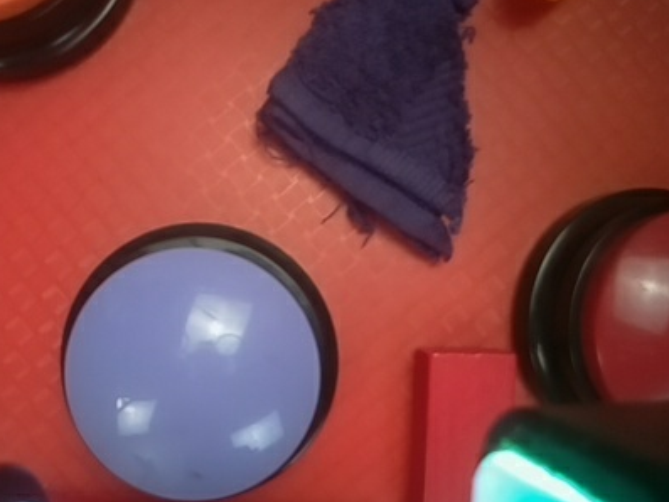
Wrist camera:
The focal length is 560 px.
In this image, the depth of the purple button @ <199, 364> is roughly 5.6 in.
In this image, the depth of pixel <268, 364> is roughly 5.8 in.
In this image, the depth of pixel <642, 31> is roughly 8.2 in.
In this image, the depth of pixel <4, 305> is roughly 6.6 in.
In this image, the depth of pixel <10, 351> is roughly 6.6 in.
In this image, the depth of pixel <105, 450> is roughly 5.5 in.
